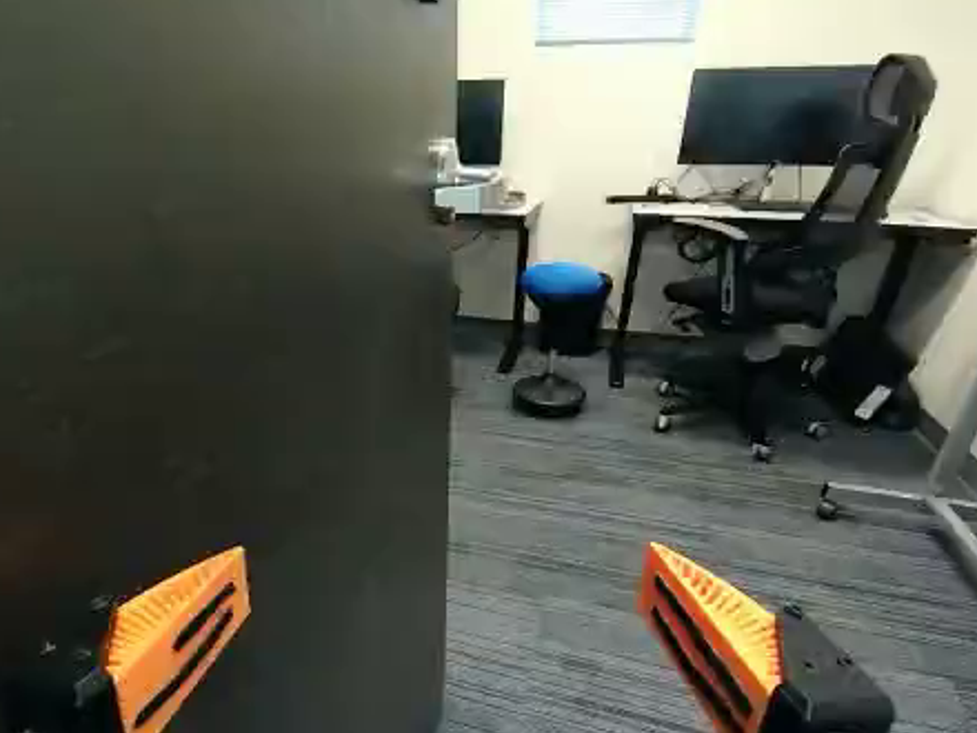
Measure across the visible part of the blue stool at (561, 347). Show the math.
True span ~ 60.6 cm
Endpoints: (556, 415), (568, 262)
Span in the image = sqrt((568 - 556)**2 + (415 - 262)**2) = 153 px
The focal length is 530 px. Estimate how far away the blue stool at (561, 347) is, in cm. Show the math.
Depth = focal length * true span / span in the image = 530 * 60.6 / 153 = 209.9 cm
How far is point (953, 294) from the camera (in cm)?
197.9
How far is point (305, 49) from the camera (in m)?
0.26
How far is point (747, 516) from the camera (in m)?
1.64
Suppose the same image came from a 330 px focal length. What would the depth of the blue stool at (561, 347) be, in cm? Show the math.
Depth = focal length * true span / span in the image = 330 * 60.6 / 153 = 130.7 cm
